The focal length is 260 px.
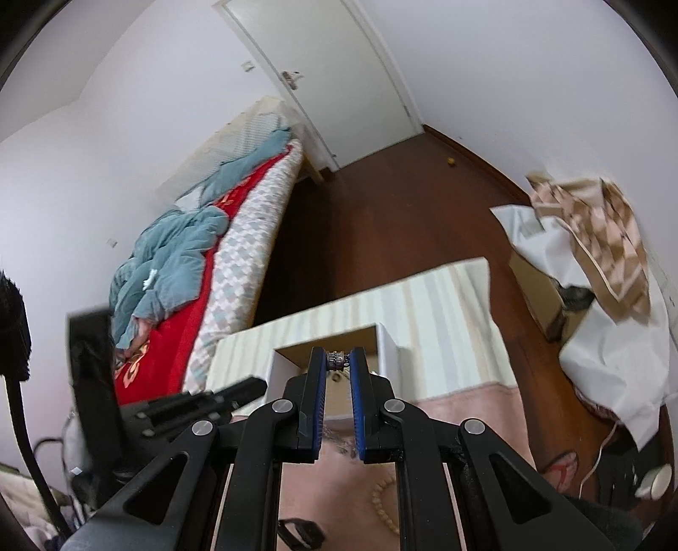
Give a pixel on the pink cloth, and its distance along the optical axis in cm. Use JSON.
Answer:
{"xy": [466, 407], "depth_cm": 27.0}

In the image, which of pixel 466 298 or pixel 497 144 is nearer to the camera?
pixel 466 298

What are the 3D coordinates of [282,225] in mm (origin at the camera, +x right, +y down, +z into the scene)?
(-433, -501, 2002)

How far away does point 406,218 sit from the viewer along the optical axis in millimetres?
1321

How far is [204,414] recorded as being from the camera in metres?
0.150

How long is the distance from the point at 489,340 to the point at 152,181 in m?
2.983

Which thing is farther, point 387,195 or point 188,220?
point 387,195

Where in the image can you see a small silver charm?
[337,358]

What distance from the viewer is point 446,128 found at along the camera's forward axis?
4.851 ft

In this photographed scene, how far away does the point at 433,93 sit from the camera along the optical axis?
49.95 inches

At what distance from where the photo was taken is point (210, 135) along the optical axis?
1859 millimetres

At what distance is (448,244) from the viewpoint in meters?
1.063

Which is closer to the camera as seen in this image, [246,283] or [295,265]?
[246,283]

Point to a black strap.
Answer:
[296, 530]

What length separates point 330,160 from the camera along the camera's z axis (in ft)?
7.160

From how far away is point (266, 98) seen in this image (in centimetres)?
165.7

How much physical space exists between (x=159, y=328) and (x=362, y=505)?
864 mm

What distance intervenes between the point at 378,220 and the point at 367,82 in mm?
1332

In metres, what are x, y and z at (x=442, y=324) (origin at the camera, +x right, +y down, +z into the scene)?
(0.155, 0.054, 0.362)

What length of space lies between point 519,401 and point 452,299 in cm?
18.9
